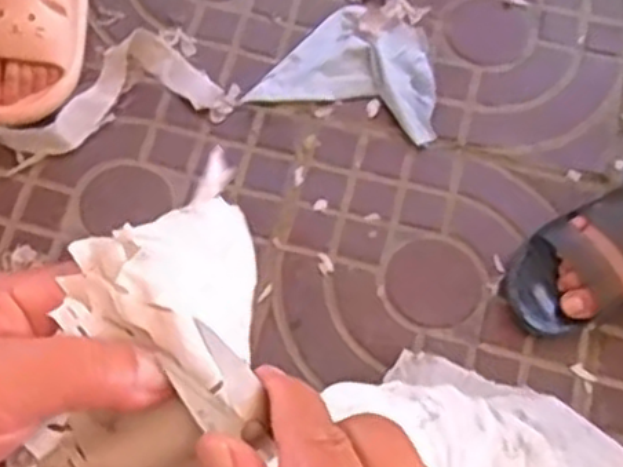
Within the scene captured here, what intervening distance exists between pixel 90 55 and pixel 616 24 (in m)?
0.587

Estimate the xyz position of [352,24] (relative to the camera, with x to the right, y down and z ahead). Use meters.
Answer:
(0.044, -0.232, 1.048)

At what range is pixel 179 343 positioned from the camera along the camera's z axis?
1.013 feet

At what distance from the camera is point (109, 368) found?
11.60 inches

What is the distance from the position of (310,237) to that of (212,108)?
7.16 inches

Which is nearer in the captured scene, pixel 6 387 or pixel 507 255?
pixel 6 387

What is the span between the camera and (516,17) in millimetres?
1075

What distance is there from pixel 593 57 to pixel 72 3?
56.8 cm

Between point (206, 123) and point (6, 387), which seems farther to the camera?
point (206, 123)

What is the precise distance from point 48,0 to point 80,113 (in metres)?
0.117

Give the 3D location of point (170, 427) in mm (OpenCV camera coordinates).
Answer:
(-48, 65, 309)

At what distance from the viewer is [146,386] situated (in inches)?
11.79

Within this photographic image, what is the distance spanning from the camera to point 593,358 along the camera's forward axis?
90.4 centimetres

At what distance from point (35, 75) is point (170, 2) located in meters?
0.191

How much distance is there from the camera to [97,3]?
1.025 metres

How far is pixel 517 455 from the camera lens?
648 mm

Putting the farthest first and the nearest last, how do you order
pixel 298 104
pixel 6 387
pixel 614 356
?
1. pixel 298 104
2. pixel 614 356
3. pixel 6 387

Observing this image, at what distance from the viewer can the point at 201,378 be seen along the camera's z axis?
1.012 feet

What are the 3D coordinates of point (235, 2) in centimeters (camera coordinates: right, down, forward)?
(-8.6, -25.9, 105.0)

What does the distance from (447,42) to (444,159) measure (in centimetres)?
15.0

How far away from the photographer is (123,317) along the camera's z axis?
311 millimetres

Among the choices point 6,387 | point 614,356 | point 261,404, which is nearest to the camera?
point 6,387
